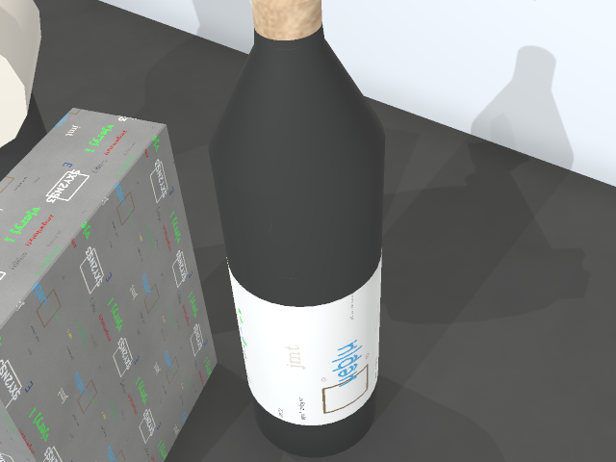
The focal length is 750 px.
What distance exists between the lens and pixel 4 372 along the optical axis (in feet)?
1.042

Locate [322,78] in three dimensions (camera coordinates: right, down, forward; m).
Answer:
(0.007, -0.067, 0.331)

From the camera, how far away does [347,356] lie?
17.13 inches

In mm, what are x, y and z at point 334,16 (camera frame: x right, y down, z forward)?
(27, -219, 768)

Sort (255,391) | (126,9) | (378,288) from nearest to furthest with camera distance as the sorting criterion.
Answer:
(378,288) → (255,391) → (126,9)

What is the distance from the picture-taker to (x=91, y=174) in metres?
0.380

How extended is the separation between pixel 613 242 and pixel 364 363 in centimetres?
29.3

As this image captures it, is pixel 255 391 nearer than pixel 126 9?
Yes

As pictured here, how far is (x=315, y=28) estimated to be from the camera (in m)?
0.321

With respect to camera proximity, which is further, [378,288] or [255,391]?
[255,391]

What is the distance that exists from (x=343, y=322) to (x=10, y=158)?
0.303 m

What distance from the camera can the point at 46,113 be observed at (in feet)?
2.674

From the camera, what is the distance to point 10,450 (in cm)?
35.8

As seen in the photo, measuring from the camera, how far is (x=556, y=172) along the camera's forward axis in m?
0.701

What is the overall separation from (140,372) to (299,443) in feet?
0.394

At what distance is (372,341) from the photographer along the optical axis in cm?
45.2

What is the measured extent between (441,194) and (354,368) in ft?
0.923

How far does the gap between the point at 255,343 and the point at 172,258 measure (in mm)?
73

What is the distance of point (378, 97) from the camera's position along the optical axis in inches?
31.35

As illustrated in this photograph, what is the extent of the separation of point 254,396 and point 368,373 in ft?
0.257

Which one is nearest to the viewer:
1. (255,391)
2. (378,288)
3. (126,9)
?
(378,288)

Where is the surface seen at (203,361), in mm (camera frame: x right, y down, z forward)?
(-75, 94, 534)
